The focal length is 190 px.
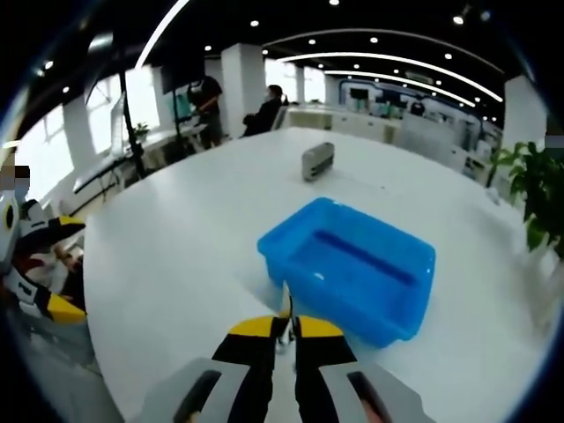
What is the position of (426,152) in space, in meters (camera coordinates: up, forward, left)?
(0.524, 0.976, -1.018)

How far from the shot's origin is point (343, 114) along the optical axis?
214.0 cm

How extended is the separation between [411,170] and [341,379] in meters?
0.643

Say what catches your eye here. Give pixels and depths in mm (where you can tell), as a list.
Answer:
- tweezers (284, 307)
- container (352, 265): 219 mm

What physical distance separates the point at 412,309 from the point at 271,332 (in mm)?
139

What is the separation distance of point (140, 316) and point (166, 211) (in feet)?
0.779

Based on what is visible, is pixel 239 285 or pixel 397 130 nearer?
pixel 239 285

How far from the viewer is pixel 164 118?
2796 mm

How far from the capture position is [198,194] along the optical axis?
386 millimetres

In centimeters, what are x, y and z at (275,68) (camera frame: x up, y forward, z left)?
(422.9, 372.6, 24.9)

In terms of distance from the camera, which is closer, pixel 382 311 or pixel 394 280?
pixel 382 311

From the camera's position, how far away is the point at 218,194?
377 millimetres

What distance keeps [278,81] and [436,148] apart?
15.624 feet

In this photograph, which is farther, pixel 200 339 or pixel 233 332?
pixel 200 339

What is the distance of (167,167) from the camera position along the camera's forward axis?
0.580m

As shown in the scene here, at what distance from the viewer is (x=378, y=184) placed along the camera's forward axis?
0.398 m

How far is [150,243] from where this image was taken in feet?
0.855

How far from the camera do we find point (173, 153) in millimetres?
2073
